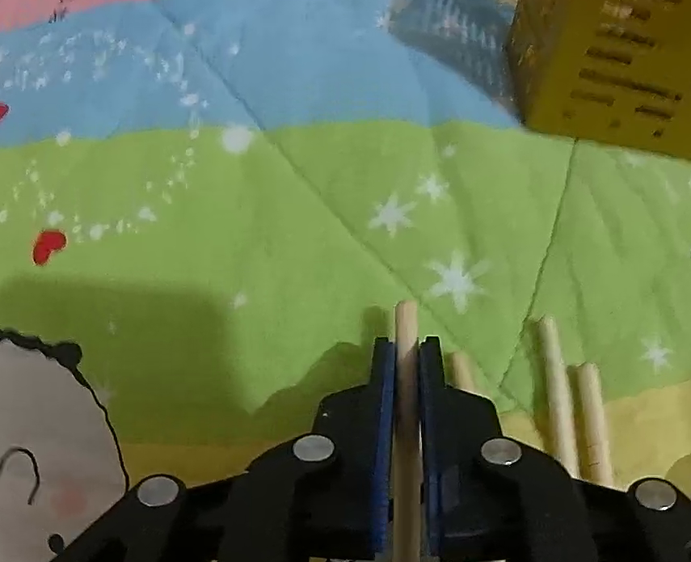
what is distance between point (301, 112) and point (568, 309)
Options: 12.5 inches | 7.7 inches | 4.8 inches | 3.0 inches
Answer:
4.8 inches
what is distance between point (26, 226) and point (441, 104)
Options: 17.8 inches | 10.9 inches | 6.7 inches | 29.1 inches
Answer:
6.7 inches
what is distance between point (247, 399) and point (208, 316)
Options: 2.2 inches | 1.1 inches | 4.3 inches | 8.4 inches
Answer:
1.1 inches
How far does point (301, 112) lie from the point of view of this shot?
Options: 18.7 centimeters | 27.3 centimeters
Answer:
18.7 centimeters
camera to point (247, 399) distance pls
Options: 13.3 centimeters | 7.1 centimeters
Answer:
13.3 centimeters
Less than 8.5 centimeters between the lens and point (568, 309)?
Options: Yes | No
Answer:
No
